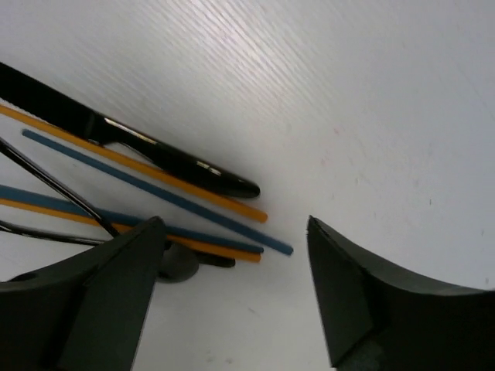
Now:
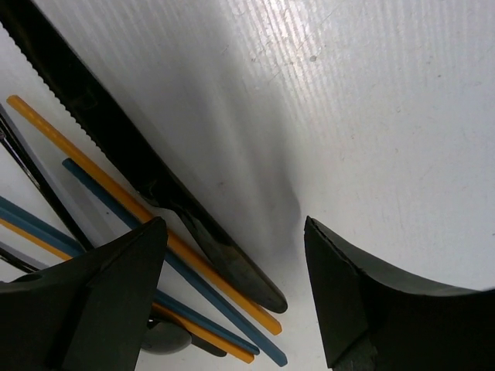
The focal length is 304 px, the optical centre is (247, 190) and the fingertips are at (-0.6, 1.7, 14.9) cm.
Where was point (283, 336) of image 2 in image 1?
[273, 223]
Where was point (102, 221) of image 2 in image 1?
[74, 174]
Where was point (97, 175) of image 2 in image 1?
[59, 134]
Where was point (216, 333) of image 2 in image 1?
[217, 243]
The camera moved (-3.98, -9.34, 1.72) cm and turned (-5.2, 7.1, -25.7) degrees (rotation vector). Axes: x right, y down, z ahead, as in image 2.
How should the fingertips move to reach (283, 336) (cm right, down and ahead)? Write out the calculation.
Same point in image 1: (273, 223)
Lens distortion: small
Corrected for the turn = (273, 223) rotated by (5.2, -7.1, 25.7) degrees = (226, 196)
Shift in y = 196 - 336 = -140 px
Pixels from centre = 196 - 190 = 6 px
Depth = (focal length * move down - pixels from centre * move ahead) / shift = (304 * (-9.34) - 6 * 1.72) / (-140) = (-2839.36 - 10.32) / (-140) = -2849.68 / (-140) = 20.4 cm
Right of the camera = (x - centre x) * depth / focal length = (283 - 247) * 20.4 / 304 = 2.4 cm
Down from the camera = (y - centre y) * depth / focal length = (336 - 190) * 20.4 / 304 = 9.8 cm
Offset = (right, down, depth) - fingertips = (2.4, 9.8, 20.4) - (-0.6, 1.7, 14.9) = (3.0, 8.1, 5.5) cm
Would closing now pinch that exact spot? no
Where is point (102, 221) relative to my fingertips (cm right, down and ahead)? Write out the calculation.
Same point in image 1: (74, 174)
Lens distortion: small
Corrected for the turn = (74, 174) rotated by (5.2, -7.1, 25.7) degrees = (51, 54)
Shift in y = 54 - 221 = -167 px
Pixels from centre = 54 - 190 = -136 px
Depth = (focal length * move down - pixels from centre * move ahead) / shift = (304 * (-9.34) - (-136) * 1.72) / (-167) = (-2839.36 - (-233.92)) / (-167) = -2605.44 / (-167) = 15.6 cm
Right of the camera = (x - centre x) * depth / focal length = (102 - 247) * 15.6 / 304 = -7.4 cm
Down from the camera = (y - centre y) * depth / focal length = (221 - 190) * 15.6 / 304 = 1.6 cm
Offset = (right, down, depth) - fingertips = (-7.4, 1.6, 15.6) - (-0.6, 1.7, 14.9) = (-6.8, -0.1, 0.7) cm
Would closing now pinch that exact spot? no
